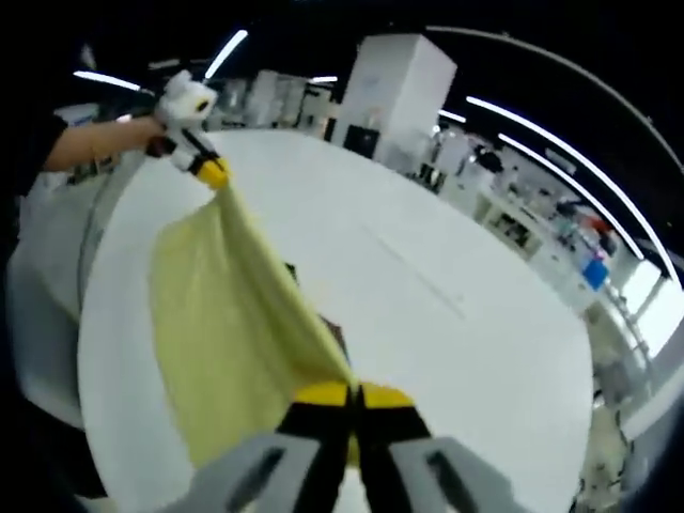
[request] How far off is pixel <221, 321> from whoever took this picture? (Unit: m)
[reply] About 0.197 m.
[request] Estimate depth: pixel <454, 145>. (Unit: m)
[reply] About 1.851 m.
[request] Please compute the straight-line distance between pixel <454, 145> and pixel <375, 93>. (Unit: m)
[reply] About 1.224 m.
